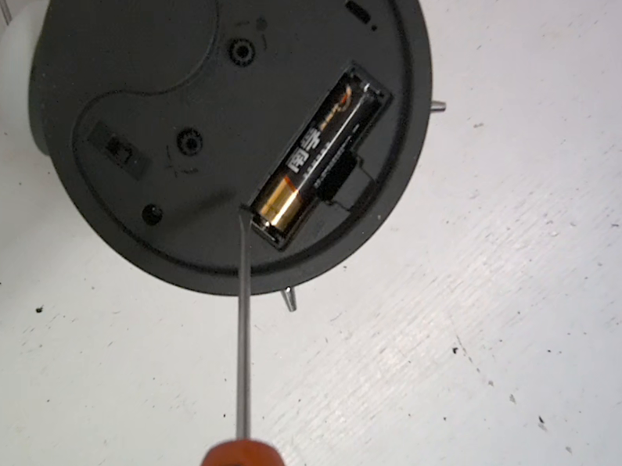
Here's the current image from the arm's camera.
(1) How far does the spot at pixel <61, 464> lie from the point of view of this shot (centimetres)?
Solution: Roughly 21.5 centimetres from the viewpoint.
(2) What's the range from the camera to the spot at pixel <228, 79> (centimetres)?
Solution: The depth is 14.6 centimetres.
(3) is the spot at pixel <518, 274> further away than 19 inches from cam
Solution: no
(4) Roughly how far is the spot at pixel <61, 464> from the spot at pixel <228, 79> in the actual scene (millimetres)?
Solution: Around 173 millimetres, point to point.
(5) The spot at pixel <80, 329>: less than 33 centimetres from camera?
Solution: yes
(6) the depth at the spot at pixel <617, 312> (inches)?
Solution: 9.6 inches, roughly.
